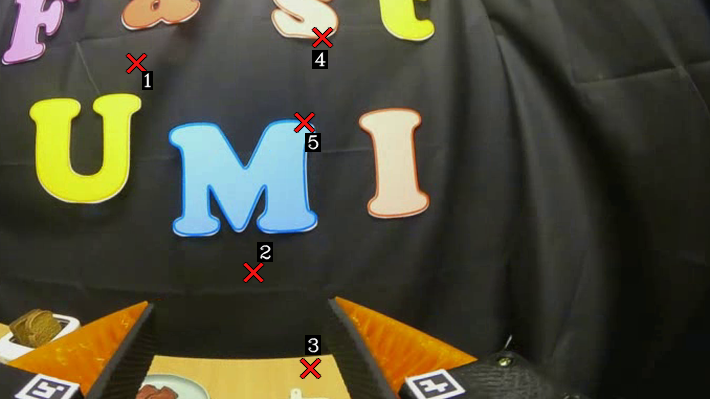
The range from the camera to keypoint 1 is 644 millimetres.
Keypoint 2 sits 777 millimetres from the camera.
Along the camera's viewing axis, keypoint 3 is 679 millimetres out.
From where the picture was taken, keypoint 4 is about 824 millimetres away.
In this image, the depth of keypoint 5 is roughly 805 millimetres.
